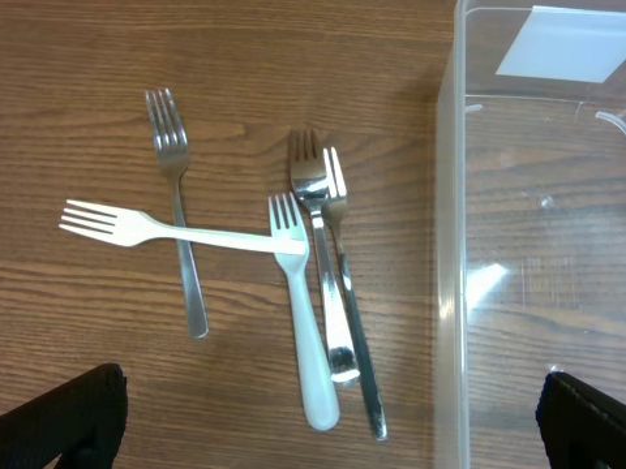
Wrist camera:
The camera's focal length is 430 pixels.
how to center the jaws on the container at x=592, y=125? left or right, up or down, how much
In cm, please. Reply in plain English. Just 20.2 centimeters right and 0.5 centimeters up.
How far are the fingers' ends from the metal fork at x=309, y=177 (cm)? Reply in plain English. About 22.7 centimeters from the metal fork at x=309, y=177.
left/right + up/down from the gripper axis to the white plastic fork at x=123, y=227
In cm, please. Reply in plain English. To line the gripper up with the white plastic fork at x=123, y=227 in its own frame, it should move 15.3 centimeters left and 5.6 centimeters down.
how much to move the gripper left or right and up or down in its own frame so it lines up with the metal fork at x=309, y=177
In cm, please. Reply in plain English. The in-plane displacement from the gripper axis to the metal fork at x=309, y=177 amounts to 1.8 centimeters left and 2.5 centimeters down.
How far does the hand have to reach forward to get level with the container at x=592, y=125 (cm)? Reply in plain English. 26.4 centimeters.
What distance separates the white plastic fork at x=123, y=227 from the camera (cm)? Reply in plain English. The white plastic fork at x=123, y=227 sits about 30.5 centimeters away.
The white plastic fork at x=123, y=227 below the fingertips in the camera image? No.
